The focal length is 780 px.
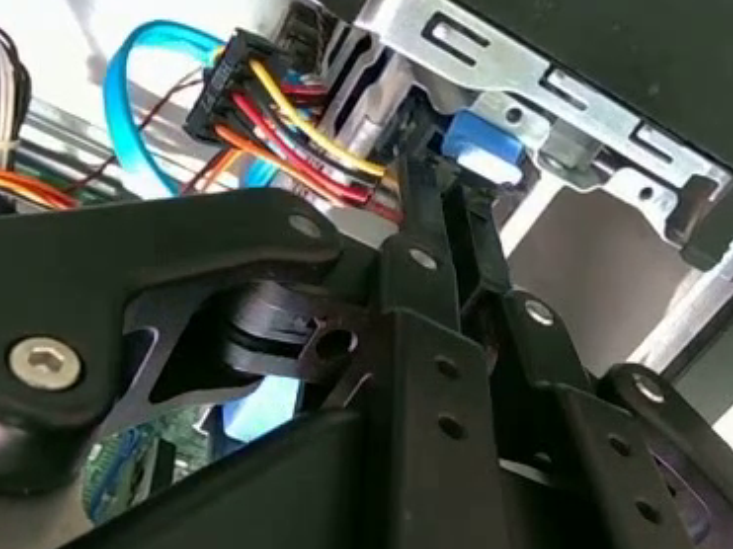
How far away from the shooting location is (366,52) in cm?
21.0

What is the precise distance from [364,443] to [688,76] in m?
0.097

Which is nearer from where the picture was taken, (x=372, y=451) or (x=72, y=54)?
(x=372, y=451)

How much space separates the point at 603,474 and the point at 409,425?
24 millimetres

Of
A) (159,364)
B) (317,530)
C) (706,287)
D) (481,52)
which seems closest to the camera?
(317,530)

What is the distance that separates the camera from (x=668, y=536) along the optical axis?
80 mm

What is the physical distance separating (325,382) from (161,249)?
0.033 m

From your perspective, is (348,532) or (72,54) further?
(72,54)

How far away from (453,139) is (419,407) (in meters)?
0.087

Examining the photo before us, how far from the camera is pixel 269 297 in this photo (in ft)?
0.355

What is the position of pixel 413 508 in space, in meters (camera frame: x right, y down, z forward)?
(0.004, 0.021, 0.070)

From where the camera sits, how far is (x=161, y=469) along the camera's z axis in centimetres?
34.3

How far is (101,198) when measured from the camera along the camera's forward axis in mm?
329

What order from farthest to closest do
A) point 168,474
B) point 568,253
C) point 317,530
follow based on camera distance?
point 168,474, point 568,253, point 317,530

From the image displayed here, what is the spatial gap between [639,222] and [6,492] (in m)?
0.198

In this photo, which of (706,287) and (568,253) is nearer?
(706,287)

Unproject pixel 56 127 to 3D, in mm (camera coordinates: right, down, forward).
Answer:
(-126, -60, 317)

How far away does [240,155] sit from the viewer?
25.7 cm

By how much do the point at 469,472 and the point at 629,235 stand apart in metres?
0.170

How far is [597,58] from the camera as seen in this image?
137 mm

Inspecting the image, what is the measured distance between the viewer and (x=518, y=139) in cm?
16.2

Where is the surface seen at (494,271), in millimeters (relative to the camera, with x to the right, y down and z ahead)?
(23, -1, 138)

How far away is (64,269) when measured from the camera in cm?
8.1
